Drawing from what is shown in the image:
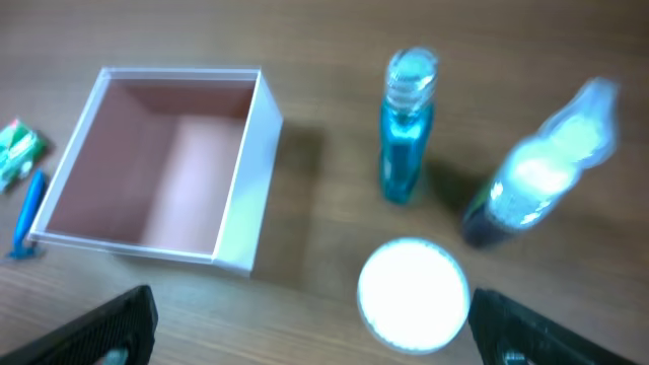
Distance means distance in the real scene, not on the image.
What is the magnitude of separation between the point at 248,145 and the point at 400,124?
0.152 m

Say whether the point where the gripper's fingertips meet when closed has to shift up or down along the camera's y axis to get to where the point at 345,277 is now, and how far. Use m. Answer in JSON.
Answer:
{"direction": "down", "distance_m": 0.064}

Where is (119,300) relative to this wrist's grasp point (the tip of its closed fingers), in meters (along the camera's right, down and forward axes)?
(-0.048, -0.006, -0.017)

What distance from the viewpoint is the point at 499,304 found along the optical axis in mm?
82

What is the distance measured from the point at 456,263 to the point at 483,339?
25.9cm

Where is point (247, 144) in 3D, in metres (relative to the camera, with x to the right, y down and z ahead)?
(-0.071, -0.036, 0.318)

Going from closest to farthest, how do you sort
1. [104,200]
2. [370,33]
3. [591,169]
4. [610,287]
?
[610,287] < [591,169] < [104,200] < [370,33]

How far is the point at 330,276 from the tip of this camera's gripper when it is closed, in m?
0.255

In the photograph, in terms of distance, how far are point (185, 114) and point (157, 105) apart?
0.034 metres

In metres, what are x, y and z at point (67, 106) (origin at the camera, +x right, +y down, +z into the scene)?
(-0.377, -0.111, 0.484)

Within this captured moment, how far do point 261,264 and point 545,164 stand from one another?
0.274m

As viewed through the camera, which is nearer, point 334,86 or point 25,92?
point 334,86

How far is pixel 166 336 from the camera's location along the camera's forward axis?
342 mm

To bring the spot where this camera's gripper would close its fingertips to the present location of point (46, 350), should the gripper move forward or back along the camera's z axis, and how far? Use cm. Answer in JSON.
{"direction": "back", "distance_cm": 3.7}

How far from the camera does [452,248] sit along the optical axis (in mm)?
334

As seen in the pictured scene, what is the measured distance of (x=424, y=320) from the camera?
0.237 meters

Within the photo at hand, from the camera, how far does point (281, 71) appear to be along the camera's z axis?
0.451m

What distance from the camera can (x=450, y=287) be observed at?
24.6 centimetres

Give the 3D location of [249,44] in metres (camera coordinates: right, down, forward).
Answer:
(-0.105, -0.201, 0.479)

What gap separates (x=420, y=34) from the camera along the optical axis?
1.447 ft

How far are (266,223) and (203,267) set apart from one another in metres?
0.084

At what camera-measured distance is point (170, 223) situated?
389 mm

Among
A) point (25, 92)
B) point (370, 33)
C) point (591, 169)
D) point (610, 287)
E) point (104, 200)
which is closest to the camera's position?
point (610, 287)

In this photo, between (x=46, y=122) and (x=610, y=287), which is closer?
(x=610, y=287)

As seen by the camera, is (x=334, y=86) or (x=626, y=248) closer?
(x=626, y=248)

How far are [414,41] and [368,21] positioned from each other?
73 mm

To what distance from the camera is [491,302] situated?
85mm
